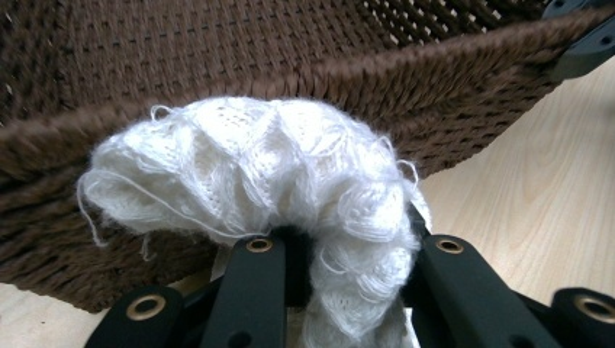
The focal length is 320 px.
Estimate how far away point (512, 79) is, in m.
0.126
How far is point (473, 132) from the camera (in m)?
0.181
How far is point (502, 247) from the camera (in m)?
0.198
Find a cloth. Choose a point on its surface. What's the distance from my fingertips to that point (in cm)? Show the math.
Where the fingertips would meet: pixel (334, 195), depth ≈ 11.4 cm
Cloth: pixel (290, 173), depth ≈ 6.5 cm
Forward = object depth - fingertip depth = 6.5 - 11.4 = -4.9 cm
Right of the fingertips ≈ -1.3 cm
Down from the fingertips ≈ -0.8 cm
Straight-line distance = √(forward² + right² + down²) = √((-4.9)² + (-1.3)² + (-0.8)²) = 5.1 cm
